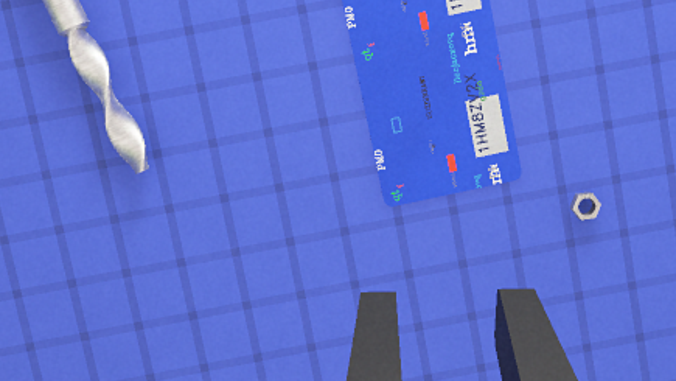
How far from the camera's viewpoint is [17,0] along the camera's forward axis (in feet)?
1.152

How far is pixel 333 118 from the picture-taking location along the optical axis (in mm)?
358

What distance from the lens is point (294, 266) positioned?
0.365m

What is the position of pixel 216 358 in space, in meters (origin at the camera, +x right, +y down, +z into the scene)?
(-0.047, 0.066, 0.369)

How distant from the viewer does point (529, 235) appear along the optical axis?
364 millimetres

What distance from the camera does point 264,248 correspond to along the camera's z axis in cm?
36.4

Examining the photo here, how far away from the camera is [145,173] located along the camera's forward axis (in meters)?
0.360

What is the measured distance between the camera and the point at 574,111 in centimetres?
35.9

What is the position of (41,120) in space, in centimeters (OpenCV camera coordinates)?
(-11.1, -2.6, 35.7)

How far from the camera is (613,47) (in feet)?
1.167
